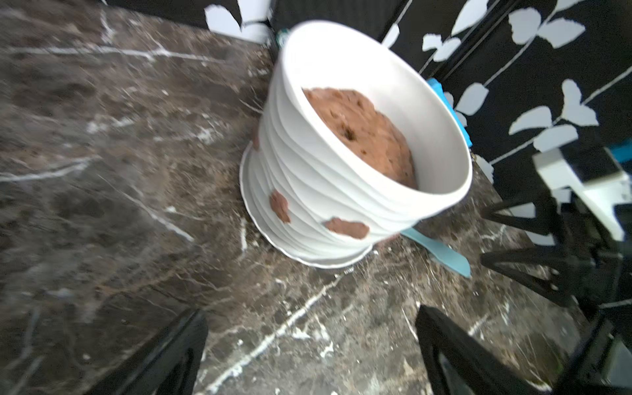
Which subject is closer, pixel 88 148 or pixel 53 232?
pixel 53 232

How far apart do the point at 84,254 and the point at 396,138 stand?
33.8 centimetres

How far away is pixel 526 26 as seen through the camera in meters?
0.611

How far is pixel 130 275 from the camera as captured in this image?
0.203 m

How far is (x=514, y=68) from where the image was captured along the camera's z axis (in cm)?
63.4

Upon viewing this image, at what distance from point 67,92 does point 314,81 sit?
0.290 m

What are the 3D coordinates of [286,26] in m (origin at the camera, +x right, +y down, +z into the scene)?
(-0.051, -0.323, 0.464)

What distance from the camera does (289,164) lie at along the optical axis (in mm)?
173

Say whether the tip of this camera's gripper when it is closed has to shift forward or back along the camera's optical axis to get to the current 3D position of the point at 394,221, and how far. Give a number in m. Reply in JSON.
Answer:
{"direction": "forward", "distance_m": 0.073}

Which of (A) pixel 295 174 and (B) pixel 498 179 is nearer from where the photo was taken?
(A) pixel 295 174

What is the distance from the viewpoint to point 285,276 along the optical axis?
0.857 ft

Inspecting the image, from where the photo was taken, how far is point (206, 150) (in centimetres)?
29.7

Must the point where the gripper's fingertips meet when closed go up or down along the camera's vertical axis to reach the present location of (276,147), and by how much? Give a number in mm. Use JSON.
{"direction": "up", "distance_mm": 84}

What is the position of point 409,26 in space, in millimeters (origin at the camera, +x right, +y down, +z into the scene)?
(267, -417, 600)

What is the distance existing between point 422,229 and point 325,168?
327 millimetres

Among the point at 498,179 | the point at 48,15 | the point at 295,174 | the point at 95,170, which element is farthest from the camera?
the point at 498,179

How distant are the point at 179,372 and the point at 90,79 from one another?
14.12 inches

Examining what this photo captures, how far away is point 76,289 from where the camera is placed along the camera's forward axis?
0.605 ft

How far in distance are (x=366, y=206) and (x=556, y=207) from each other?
0.276 meters

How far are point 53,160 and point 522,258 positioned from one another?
19.06 inches

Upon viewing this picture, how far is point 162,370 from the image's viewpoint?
7.1 cm

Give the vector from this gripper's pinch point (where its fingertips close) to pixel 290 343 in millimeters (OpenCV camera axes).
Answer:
(-21, 98, 135)

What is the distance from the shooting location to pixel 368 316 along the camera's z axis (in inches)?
11.04

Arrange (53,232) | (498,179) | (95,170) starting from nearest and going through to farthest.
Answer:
(53,232)
(95,170)
(498,179)

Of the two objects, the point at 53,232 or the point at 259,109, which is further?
the point at 259,109

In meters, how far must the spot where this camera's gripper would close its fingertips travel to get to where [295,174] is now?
0.100

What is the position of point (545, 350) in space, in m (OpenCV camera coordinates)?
(0.409, 0.259, 0.385)
